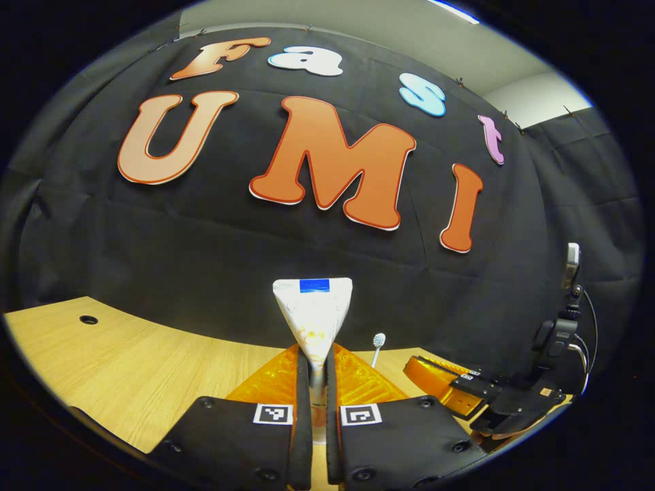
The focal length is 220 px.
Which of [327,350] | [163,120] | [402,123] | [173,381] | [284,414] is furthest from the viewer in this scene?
[402,123]

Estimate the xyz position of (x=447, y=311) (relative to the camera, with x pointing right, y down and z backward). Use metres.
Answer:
(0.367, 0.225, -0.564)

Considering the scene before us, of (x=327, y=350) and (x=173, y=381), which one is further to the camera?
(x=173, y=381)

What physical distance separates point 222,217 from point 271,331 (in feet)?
1.08

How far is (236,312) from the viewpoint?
463 mm

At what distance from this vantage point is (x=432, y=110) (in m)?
0.54

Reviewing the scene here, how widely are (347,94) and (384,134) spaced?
16.8 centimetres

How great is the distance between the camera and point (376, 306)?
0.56 metres

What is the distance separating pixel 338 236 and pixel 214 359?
426mm

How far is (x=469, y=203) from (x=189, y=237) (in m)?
0.78

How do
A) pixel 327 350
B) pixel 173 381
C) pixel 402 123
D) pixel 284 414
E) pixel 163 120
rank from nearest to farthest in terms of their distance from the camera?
1. pixel 284 414
2. pixel 327 350
3. pixel 173 381
4. pixel 163 120
5. pixel 402 123

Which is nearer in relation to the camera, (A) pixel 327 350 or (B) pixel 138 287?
(A) pixel 327 350

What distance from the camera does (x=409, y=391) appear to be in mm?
371

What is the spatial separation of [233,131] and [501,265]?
2.749 feet

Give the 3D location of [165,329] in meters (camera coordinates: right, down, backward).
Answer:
(-0.410, 0.240, -0.403)

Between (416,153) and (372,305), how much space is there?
499 mm

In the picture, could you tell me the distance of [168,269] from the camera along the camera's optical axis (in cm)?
40.7

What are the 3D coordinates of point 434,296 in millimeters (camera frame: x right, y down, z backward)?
(319, 170, -577)

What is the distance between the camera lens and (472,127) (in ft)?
1.89

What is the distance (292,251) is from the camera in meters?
0.48

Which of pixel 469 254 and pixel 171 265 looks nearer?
pixel 171 265

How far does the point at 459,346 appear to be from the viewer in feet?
1.74

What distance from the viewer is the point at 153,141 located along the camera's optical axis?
0.34m
